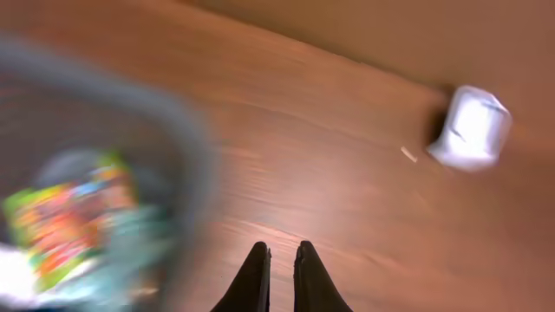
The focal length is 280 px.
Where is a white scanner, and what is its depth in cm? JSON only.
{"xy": [470, 128], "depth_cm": 52.4}
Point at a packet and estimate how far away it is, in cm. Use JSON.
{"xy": [67, 216], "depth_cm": 39.0}
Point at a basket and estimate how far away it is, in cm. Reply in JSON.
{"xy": [199, 156], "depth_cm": 49.6}
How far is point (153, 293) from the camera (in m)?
0.42
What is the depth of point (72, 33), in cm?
50.6
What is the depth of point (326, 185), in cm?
52.4
